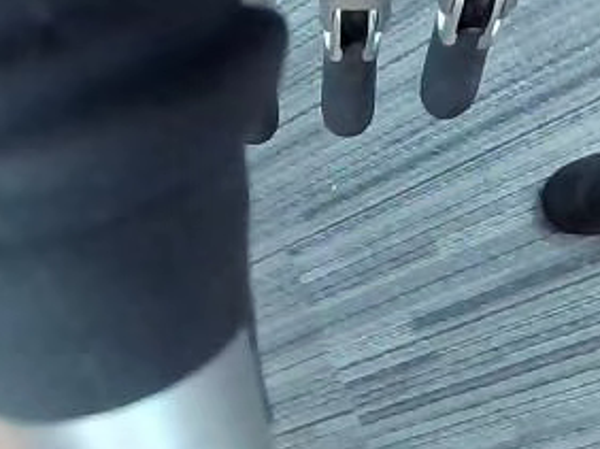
What's the depth of the spot at (x=407, y=160) in this frame?

62.1 cm

Let me know the depth of the spot at (x=552, y=103).

57.4 cm

From this vantage point, how far off is the spot at (x=492, y=94)?

59.4 cm

Estimate how far from the lens the spot at (x=471, y=356) is.

59.8 cm

From the camera, how far is the spot at (x=424, y=286)?

61.5 cm

what depth is the spot at (x=464, y=328) at

60.1 cm

Let me know the depth of the spot at (x=447, y=218).

60.6 cm

